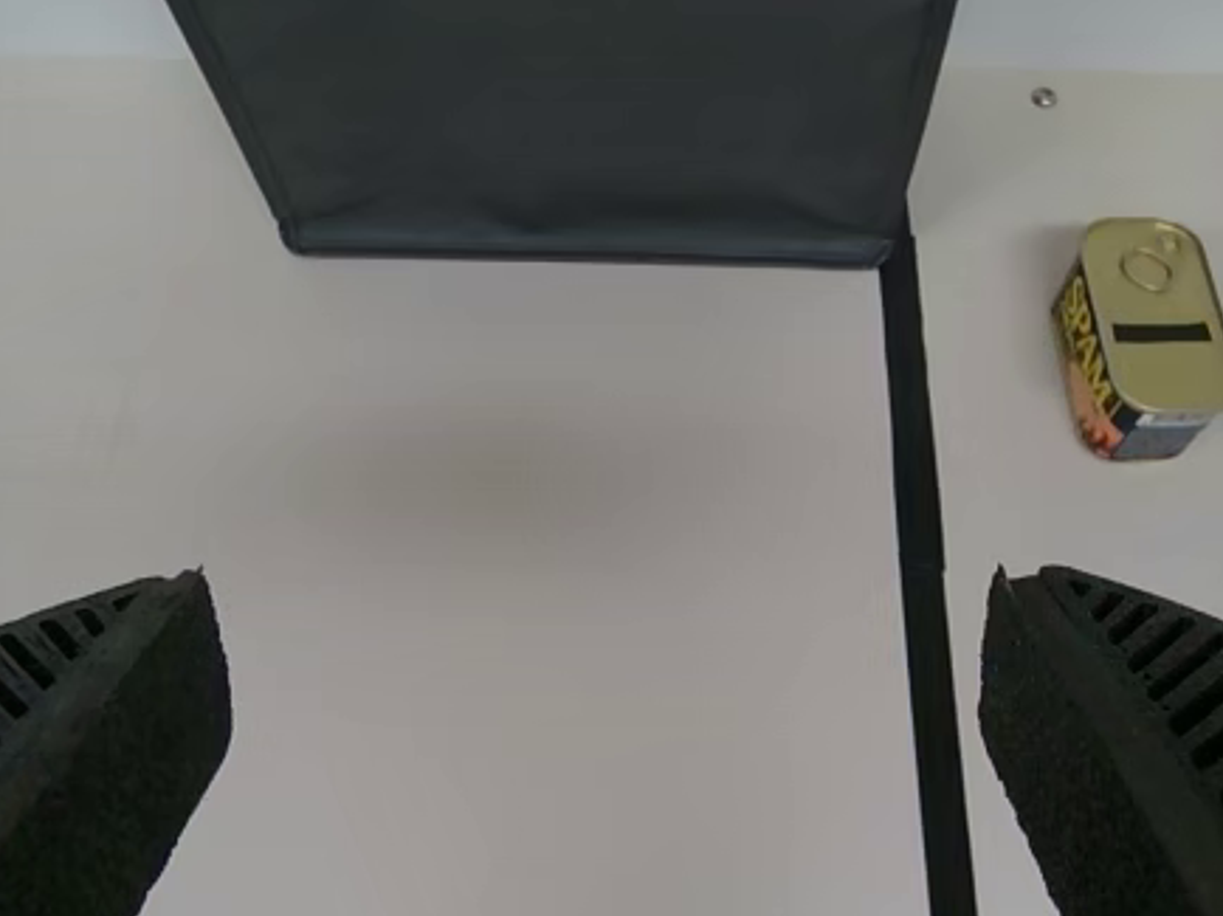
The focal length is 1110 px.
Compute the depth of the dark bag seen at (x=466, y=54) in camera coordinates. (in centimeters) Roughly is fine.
I'd say 44 centimeters.
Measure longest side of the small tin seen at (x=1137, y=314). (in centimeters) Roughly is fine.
My estimate is 11 centimeters.
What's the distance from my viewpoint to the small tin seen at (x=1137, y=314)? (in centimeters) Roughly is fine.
Roughly 47 centimeters from the viewpoint.
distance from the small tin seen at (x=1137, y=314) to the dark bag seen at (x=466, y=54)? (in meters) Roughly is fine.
It's about 0.30 meters.
